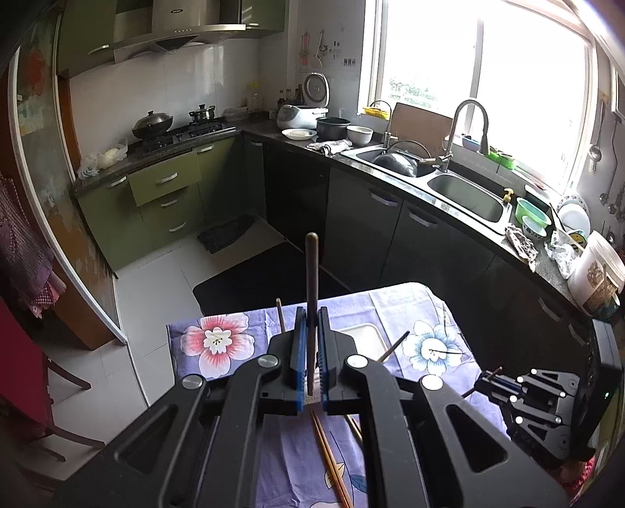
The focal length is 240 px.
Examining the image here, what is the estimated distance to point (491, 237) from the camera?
63.4 centimetres

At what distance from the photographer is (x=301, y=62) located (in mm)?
1462

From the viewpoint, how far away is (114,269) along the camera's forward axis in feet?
4.546

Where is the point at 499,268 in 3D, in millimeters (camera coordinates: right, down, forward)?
(646, 41, 634)

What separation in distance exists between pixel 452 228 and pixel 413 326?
439 mm

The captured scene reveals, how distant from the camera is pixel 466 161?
102.4 centimetres

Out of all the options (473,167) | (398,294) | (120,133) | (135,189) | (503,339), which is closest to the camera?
(398,294)

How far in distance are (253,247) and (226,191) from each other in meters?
0.487

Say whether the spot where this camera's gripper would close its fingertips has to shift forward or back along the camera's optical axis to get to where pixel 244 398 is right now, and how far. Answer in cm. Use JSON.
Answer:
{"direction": "back", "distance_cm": 7.2}

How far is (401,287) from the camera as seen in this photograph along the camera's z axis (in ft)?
1.899

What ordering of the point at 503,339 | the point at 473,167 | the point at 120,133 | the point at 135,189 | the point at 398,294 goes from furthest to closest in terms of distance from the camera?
the point at 120,133, the point at 135,189, the point at 473,167, the point at 503,339, the point at 398,294

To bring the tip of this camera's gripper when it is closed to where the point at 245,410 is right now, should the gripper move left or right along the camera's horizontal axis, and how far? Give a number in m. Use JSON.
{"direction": "left", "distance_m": 0.017}

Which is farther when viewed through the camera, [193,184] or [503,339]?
[193,184]

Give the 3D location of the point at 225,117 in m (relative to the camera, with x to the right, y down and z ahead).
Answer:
(-0.768, -1.255, 1.826)

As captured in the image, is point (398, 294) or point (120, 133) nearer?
point (398, 294)

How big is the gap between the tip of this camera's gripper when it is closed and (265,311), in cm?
40.8

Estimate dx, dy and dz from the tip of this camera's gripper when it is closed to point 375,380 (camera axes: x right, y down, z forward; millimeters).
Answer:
(21, 4, -65)

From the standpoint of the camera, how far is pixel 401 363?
425mm

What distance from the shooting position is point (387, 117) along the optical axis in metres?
1.264

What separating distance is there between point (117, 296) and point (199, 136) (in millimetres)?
1279

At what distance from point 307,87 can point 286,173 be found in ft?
2.339

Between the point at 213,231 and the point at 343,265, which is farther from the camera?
the point at 213,231

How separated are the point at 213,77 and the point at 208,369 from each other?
220.4cm

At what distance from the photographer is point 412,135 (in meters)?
1.151

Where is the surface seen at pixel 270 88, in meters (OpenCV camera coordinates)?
(-0.356, -1.500, 1.758)

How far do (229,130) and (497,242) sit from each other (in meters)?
1.714

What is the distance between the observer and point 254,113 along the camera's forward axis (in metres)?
1.928
